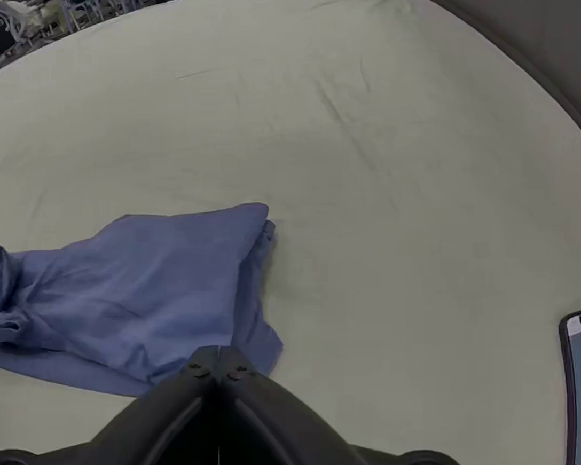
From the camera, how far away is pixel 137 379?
20.7cm

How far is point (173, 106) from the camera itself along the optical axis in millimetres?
433

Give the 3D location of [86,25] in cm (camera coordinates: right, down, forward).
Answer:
(-248.6, -276.6, 272.0)

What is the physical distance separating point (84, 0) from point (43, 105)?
10.009 ft

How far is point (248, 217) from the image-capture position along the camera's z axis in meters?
0.267

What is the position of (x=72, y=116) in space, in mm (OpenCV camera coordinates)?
(-416, -233, 458)

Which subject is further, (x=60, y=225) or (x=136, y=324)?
(x=60, y=225)

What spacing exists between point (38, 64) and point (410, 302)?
1346mm

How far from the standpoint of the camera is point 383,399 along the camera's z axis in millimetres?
206

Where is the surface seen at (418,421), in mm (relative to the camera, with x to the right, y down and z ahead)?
(105, 140, 195)

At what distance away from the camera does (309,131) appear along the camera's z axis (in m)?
0.378

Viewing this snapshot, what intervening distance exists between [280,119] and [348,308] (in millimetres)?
265

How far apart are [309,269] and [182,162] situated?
0.692 feet

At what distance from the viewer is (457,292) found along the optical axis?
25.2 cm

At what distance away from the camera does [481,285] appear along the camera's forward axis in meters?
0.254

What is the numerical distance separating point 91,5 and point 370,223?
436.3 cm

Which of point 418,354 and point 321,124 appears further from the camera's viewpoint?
point 321,124

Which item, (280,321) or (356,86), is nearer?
(280,321)

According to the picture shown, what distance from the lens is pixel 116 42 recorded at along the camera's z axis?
2.298 feet

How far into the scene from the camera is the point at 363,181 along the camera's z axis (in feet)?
1.071

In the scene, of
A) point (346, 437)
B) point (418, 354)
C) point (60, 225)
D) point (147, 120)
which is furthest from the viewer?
point (147, 120)

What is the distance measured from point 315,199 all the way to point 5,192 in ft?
1.640

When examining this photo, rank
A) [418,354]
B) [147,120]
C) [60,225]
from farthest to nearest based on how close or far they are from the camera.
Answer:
[147,120], [60,225], [418,354]
